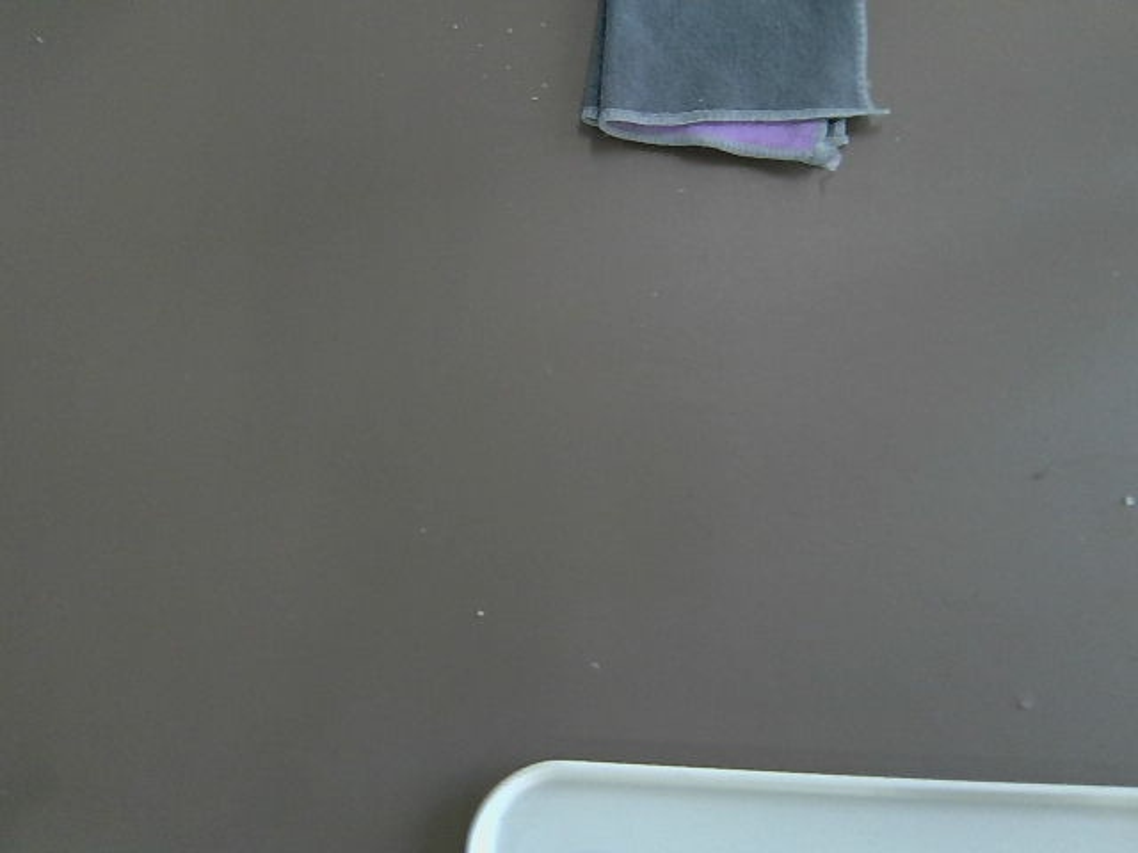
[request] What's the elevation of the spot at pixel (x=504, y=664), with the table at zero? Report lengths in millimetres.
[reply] 0
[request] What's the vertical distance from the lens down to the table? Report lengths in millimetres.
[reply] 349
